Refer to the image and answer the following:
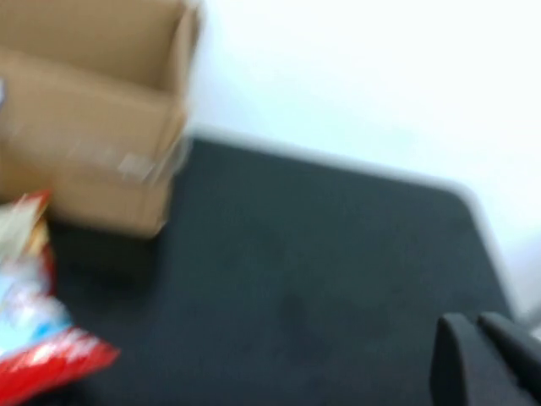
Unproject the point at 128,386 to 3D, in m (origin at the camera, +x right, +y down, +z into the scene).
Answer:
(-0.109, 0.134, 0.401)

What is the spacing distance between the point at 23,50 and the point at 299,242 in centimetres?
36.6

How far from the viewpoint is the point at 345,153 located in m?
0.70

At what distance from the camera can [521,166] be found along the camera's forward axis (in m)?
0.73

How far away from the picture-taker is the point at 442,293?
0.58 metres

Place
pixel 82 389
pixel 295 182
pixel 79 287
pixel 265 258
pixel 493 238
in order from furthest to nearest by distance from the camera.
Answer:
1. pixel 493 238
2. pixel 295 182
3. pixel 265 258
4. pixel 79 287
5. pixel 82 389

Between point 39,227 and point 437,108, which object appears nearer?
point 39,227

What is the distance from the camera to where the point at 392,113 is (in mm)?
659

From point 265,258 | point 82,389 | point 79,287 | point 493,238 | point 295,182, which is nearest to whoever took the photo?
point 82,389

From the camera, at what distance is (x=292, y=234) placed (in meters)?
0.57

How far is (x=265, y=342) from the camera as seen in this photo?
1.526 ft

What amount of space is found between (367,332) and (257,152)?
0.27 m

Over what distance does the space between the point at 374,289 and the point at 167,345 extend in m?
0.23

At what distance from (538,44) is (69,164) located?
530 mm

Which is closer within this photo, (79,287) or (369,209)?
(79,287)

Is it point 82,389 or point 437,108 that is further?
point 437,108

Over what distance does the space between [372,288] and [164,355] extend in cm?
23.8

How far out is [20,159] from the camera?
0.42 metres

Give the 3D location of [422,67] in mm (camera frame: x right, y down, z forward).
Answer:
(182, -175, 614)

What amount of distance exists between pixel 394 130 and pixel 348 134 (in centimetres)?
6.0

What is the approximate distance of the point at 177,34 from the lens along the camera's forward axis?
524mm

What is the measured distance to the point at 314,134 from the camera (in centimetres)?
68.0

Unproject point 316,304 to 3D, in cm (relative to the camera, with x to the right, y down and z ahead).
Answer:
(4.8, 9.0, 51.4)
